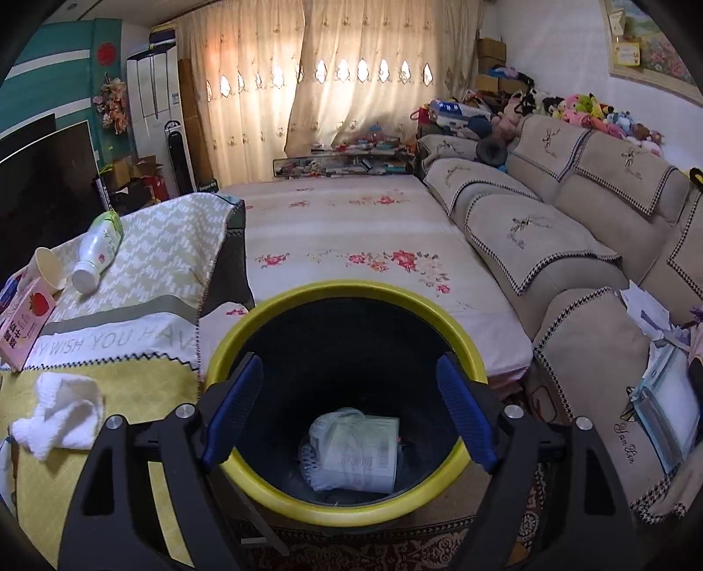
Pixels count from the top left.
depth order the beige sofa seen at 571,227 vs the flowered bed seen at 351,227 - farther: The flowered bed.
the yellow-rimmed black bin seen at 346,290 depth: 0.9 feet.
the surface at 484,231 camera distance: 3.4 feet.
the surface at 388,220 distance from viewpoint: 4.9 feet.
3D dist the yellow-rimmed black bin seen at 346,290 to the beige sofa seen at 571,227: 3.6 feet.
point-to-point distance the flowered bed seen at 351,227–the surface at 484,231: 2.3 feet.
the surface at 159,98 range from camera: 5.0 feet.
lens-to-surface at 127,381 distance: 0.5 feet.
